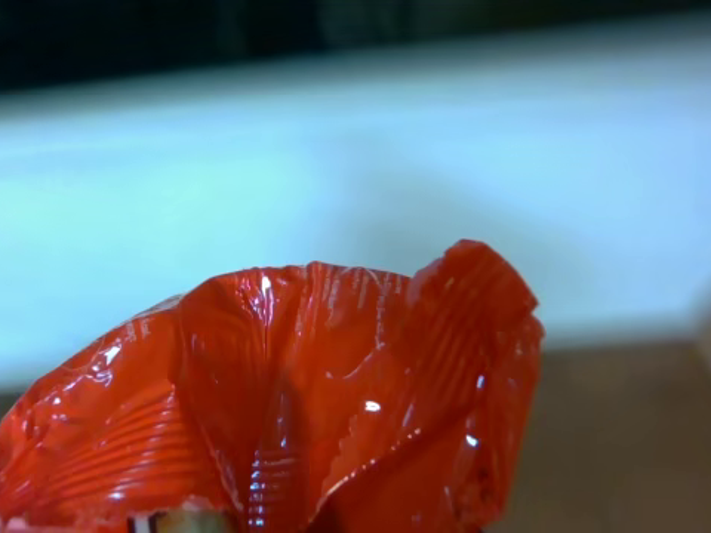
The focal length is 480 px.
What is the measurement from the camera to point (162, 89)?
14.14 inches

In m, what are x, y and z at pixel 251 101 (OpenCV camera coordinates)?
(-0.083, -0.130, 0.372)

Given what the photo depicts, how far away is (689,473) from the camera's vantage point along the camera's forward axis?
0.565 meters

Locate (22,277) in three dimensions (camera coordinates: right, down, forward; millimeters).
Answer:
(-347, 12, 466)

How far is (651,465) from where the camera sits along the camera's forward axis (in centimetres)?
56.9

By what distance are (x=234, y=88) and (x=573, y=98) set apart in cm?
26.6

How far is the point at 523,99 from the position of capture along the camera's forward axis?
1.283ft

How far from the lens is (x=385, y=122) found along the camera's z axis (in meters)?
0.393

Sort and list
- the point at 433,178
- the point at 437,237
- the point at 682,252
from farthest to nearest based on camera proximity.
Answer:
the point at 682,252
the point at 437,237
the point at 433,178

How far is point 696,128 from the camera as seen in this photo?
430 mm

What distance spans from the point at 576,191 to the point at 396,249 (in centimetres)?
17.5

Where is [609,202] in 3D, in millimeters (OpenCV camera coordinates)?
(241, -62, 483)

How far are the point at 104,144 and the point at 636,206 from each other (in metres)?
0.493

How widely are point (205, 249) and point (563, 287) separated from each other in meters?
0.407

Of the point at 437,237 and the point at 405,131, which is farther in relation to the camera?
the point at 437,237

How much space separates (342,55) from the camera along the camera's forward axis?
0.361 metres

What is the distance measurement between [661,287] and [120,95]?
61.4cm

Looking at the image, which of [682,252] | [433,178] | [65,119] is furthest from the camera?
[682,252]

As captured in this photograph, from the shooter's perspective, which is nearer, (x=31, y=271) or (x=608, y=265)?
(x=31, y=271)

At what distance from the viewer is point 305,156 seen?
40.7cm

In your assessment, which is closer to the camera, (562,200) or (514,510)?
(562,200)

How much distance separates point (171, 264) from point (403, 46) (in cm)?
29.9

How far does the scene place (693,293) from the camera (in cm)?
61.8
